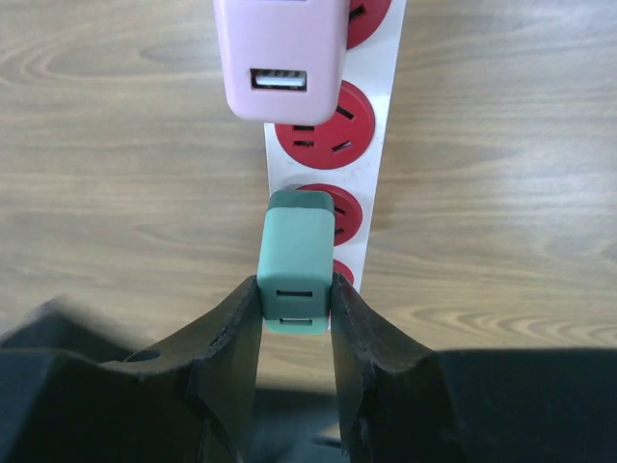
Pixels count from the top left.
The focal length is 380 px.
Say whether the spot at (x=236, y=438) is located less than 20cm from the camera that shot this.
yes
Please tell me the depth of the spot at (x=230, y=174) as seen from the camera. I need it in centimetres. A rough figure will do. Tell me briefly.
From the lens, the spot at (x=230, y=174) is about 30cm away.
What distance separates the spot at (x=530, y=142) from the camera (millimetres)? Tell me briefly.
Along the camera's viewing axis, the spot at (x=530, y=142) is 228mm out.
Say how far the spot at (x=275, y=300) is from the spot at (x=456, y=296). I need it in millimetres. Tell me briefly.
The Euclidean distance from the spot at (x=275, y=300) to the spot at (x=456, y=296) measures 205mm.
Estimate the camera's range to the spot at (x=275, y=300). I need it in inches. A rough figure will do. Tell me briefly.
The camera sees the spot at (x=275, y=300) at a depth of 5in.
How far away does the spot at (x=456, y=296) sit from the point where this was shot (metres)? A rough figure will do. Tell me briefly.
The z-distance from the camera to the spot at (x=456, y=296) is 0.29m.
